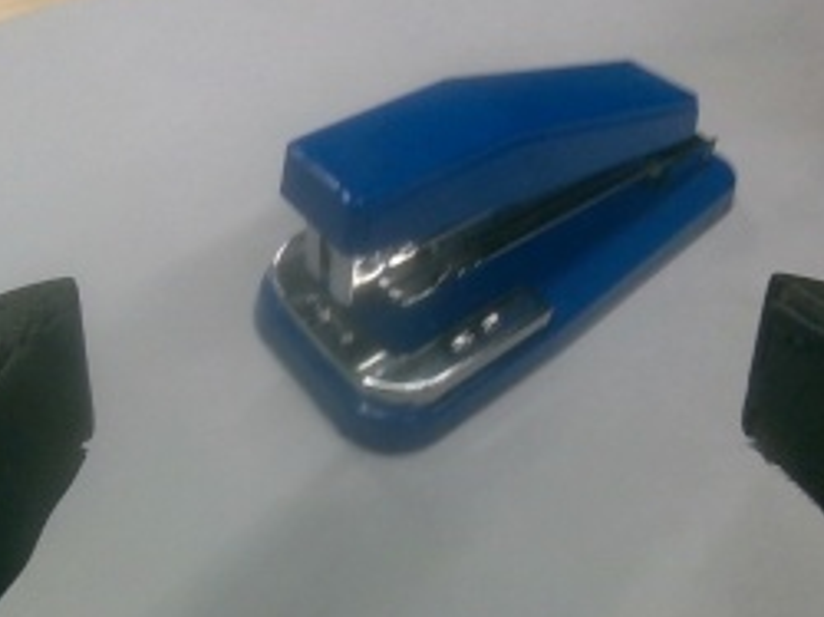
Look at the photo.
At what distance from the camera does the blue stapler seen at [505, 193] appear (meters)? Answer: 0.146
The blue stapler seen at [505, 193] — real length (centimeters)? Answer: 11.7
